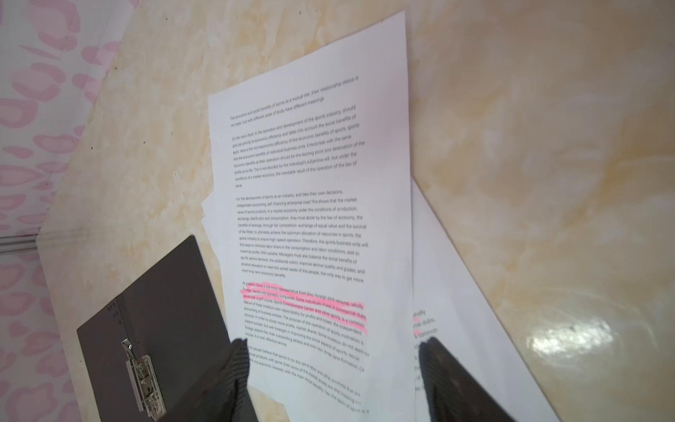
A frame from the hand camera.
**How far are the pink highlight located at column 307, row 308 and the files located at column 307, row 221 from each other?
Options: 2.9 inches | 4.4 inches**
2.9 inches

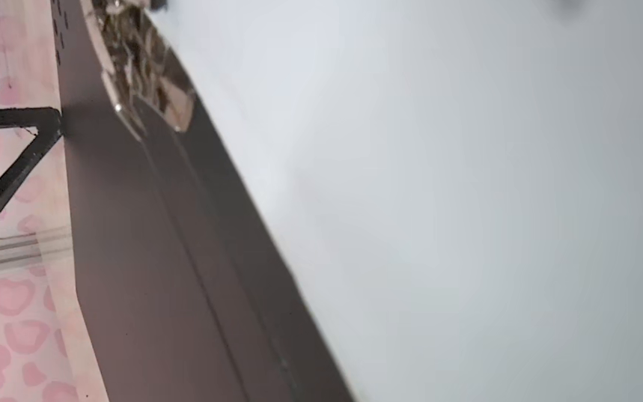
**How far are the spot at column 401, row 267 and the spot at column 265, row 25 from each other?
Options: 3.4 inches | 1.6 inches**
1.6 inches

